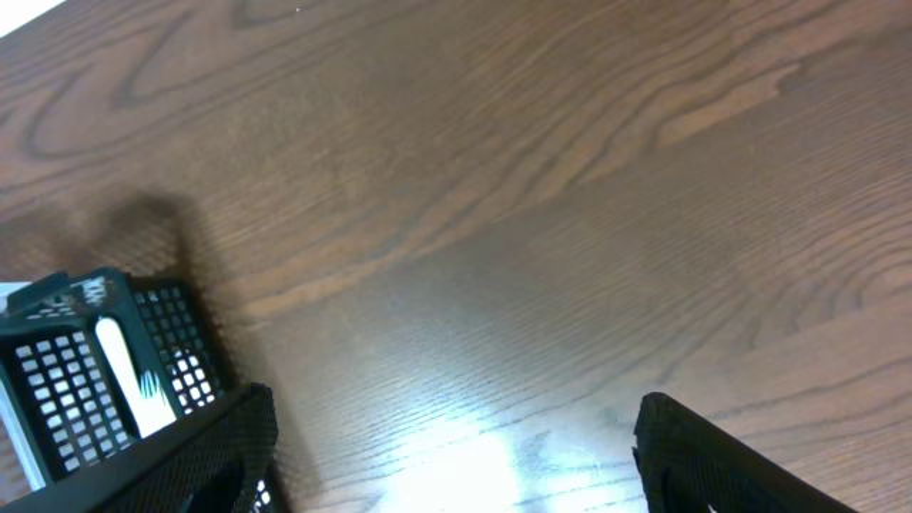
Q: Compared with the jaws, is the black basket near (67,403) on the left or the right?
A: It's left for the black basket near (67,403).
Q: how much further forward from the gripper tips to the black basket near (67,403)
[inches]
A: 8.9 inches or so.
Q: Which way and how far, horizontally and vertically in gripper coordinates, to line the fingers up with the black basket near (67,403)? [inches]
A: Move the gripper 12.9 inches to the left and 8.1 inches down.
